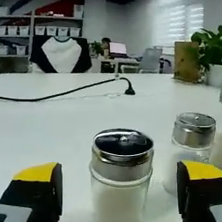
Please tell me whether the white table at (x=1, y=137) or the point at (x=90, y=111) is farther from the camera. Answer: point at (x=90, y=111)
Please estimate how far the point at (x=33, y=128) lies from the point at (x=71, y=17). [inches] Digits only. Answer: 195.4
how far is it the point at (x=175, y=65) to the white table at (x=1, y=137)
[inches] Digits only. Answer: 43.0
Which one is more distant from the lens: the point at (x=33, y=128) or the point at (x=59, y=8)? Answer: point at (x=59, y=8)
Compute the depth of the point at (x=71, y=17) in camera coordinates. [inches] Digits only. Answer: 177.0
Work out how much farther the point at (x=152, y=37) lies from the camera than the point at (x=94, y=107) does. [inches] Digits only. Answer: 144.9
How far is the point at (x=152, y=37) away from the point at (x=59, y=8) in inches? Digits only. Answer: 105.4
